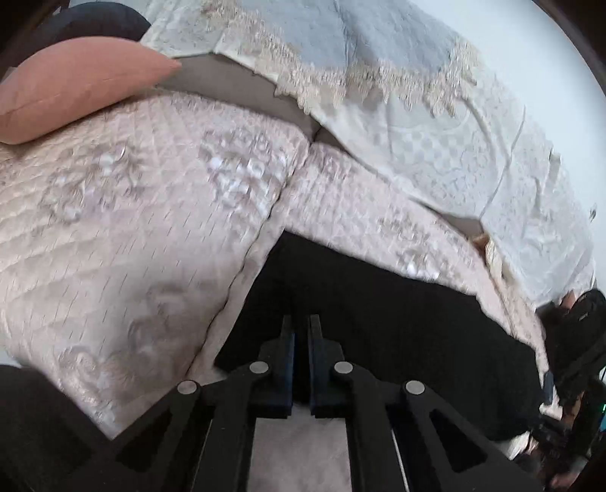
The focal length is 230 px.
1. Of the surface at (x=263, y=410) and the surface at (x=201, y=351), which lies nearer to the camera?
the surface at (x=263, y=410)
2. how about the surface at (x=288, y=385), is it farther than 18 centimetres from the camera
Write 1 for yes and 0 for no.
0
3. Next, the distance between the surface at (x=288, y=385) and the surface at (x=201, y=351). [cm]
10.6 centimetres
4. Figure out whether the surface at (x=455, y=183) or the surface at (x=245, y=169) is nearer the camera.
the surface at (x=245, y=169)
